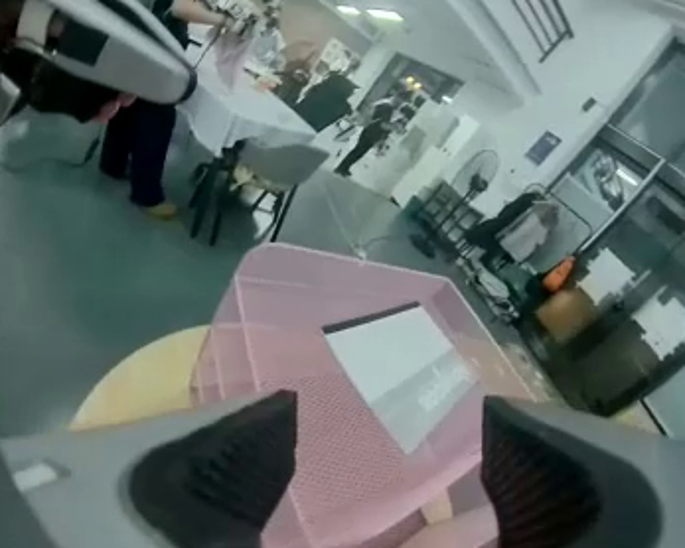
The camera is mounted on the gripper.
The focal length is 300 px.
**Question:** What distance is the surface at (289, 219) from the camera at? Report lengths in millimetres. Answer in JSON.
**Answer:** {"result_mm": 2406}

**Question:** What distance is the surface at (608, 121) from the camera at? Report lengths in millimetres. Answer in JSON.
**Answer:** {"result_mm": 2472}

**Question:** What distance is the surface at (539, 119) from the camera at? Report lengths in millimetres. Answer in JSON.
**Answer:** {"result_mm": 3042}

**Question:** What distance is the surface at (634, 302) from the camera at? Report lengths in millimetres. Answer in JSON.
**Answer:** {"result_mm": 2190}

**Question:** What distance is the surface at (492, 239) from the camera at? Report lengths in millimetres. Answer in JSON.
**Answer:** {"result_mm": 3391}

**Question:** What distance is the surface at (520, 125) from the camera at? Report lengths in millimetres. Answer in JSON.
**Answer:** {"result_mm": 3276}

